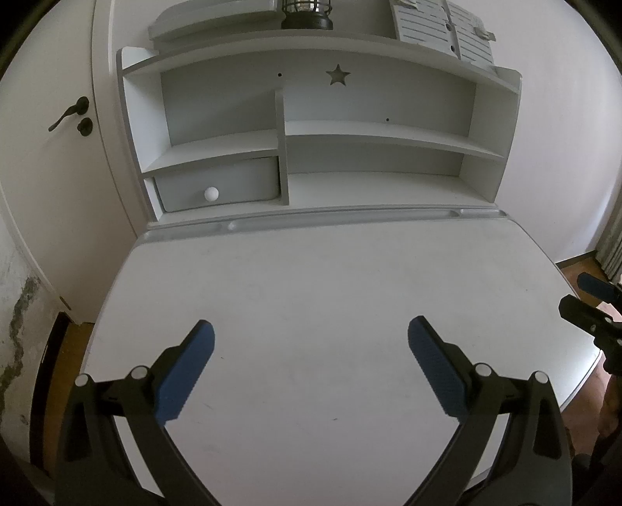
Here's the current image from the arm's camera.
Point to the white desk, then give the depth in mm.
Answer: column 311, row 281, 279 mm
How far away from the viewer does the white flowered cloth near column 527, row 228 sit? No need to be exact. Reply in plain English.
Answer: I can't find the white flowered cloth in this picture.
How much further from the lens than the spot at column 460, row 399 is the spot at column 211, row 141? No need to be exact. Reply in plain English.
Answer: About 348 mm.
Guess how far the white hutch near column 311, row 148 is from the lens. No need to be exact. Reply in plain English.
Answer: The camera is 480 mm from the white hutch near column 311, row 148.
